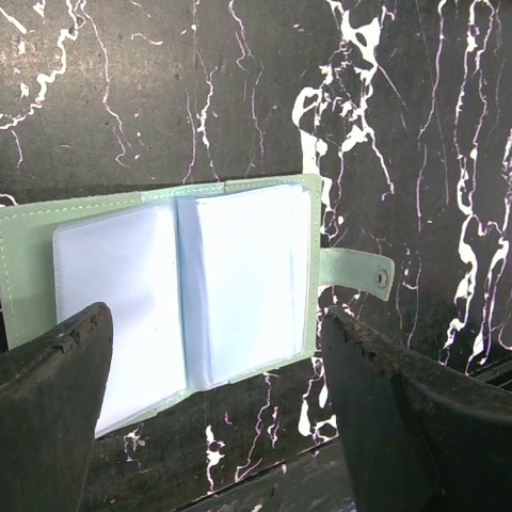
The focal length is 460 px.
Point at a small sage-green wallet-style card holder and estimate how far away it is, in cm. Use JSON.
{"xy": [201, 258], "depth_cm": 20.6}
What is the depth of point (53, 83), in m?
0.171
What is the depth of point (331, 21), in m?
0.226
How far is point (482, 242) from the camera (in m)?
0.336
